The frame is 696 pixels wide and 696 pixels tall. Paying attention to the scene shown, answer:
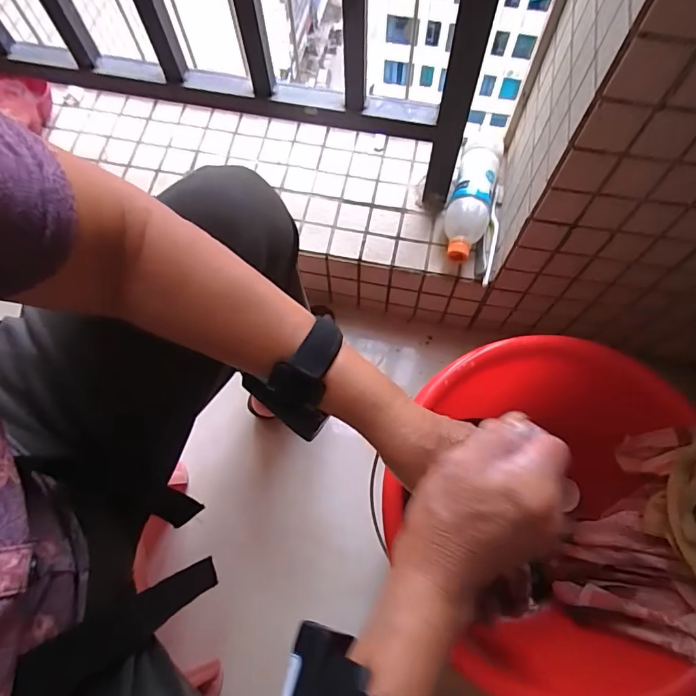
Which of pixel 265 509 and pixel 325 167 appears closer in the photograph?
pixel 265 509

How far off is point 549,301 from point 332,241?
340 millimetres

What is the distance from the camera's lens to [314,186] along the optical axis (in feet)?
2.38

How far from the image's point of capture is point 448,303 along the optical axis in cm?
71.9

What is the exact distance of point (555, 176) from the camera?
46.3cm

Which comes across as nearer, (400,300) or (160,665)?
(160,665)

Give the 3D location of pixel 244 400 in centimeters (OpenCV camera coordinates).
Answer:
(-16.8, 9.1, 71.8)

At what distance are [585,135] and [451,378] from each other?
0.25 m

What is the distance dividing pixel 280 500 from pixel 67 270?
510 mm

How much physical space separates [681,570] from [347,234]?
58.0 cm

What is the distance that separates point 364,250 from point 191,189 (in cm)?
38.4

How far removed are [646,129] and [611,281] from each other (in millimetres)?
239

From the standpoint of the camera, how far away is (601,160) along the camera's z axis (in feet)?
1.43

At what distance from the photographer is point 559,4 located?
565mm

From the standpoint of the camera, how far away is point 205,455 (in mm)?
697

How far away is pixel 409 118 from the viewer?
0.61 metres

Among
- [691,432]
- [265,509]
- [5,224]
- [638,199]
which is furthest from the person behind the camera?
[265,509]

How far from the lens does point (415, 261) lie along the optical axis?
2.189 ft

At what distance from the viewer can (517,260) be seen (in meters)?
0.59

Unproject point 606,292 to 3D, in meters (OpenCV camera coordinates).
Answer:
(0.370, -0.076, 0.619)

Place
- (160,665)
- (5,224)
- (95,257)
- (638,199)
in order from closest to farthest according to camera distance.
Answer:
1. (5,224)
2. (95,257)
3. (160,665)
4. (638,199)

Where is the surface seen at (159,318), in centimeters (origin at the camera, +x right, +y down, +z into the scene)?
(-11.1, -1.6, 26.7)

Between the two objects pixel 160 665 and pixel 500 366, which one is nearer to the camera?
pixel 160 665
